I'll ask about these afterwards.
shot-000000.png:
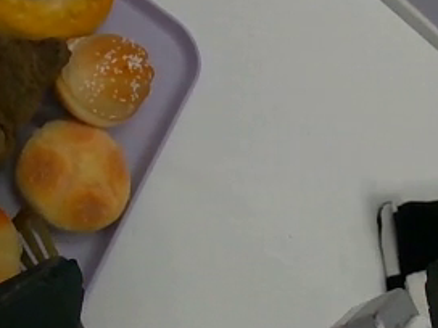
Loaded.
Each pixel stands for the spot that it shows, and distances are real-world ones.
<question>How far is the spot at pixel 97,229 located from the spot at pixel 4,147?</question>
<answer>approx 6.8cm</answer>
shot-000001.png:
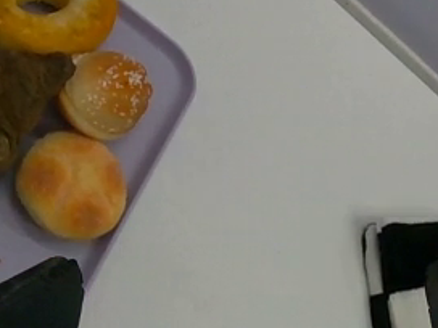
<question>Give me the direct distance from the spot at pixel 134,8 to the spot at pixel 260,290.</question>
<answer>My estimate is 23.1cm.</answer>
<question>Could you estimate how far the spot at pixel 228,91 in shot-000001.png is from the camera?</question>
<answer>Approximately 51.0cm.</answer>
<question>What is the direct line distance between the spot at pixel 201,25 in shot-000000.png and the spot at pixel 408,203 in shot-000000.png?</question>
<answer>Roughly 21.7cm in a straight line.</answer>
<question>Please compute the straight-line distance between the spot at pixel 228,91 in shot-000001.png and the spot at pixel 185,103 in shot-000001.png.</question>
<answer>It's about 4.5cm.</answer>
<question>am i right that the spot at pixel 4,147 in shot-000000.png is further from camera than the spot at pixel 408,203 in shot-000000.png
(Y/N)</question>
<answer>N</answer>
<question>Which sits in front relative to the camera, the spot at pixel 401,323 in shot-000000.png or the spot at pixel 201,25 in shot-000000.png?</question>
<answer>I'd say the spot at pixel 401,323 in shot-000000.png.</answer>
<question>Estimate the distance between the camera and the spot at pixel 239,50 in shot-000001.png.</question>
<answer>Estimated at 53.3cm.</answer>
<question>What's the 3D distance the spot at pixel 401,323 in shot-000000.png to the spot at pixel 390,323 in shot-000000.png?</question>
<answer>approx 0.6cm</answer>
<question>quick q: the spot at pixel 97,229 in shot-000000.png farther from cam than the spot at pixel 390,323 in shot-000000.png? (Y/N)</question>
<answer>Y</answer>
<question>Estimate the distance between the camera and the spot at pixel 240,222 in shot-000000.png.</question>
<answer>About 44.7cm from the camera.</answer>
